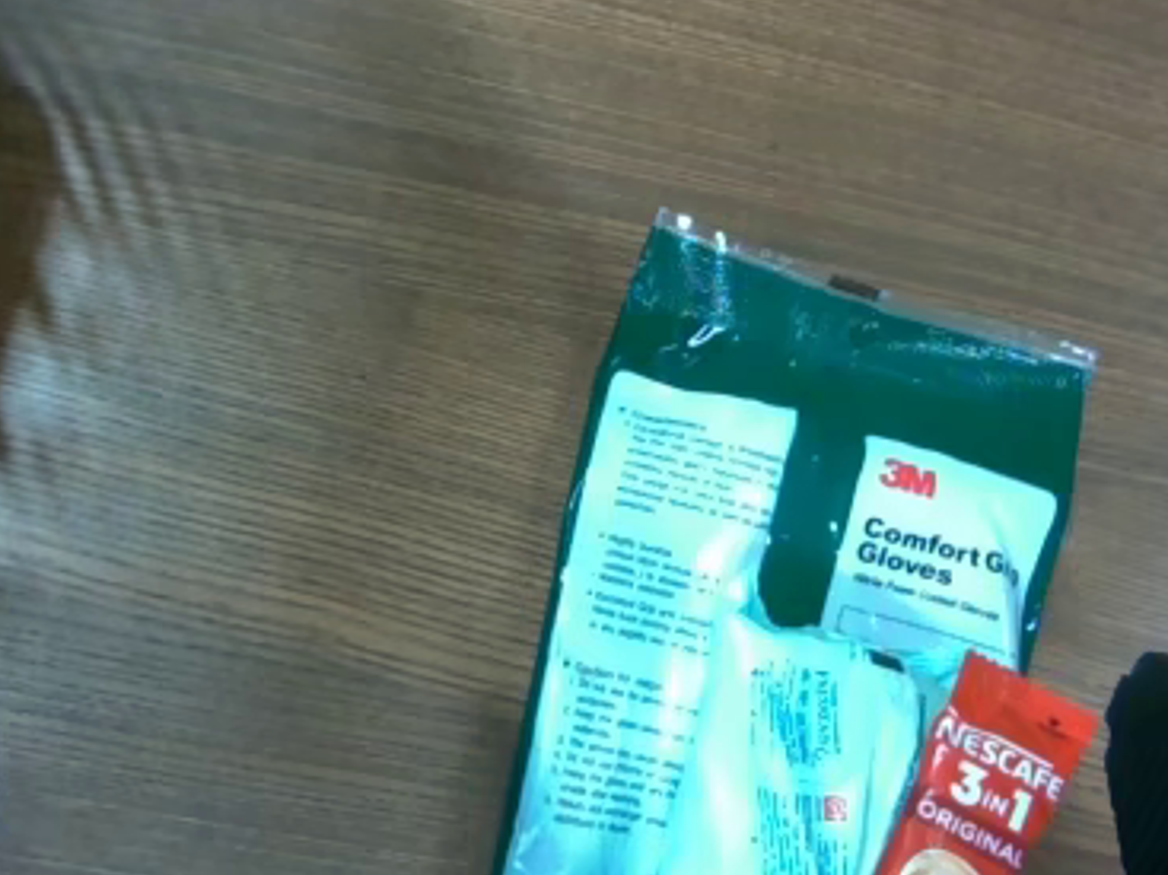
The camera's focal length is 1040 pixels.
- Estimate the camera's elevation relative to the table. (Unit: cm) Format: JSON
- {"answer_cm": 28.5}
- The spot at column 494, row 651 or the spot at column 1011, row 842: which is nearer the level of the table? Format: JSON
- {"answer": "spot at column 494, row 651"}
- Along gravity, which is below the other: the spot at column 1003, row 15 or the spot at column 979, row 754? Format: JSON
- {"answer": "spot at column 1003, row 15"}
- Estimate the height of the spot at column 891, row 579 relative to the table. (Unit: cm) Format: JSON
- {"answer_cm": 1.7}
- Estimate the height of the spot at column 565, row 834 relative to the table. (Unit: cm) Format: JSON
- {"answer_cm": 1.6}
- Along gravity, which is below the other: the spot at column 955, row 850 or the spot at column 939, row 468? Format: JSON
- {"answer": "spot at column 939, row 468"}
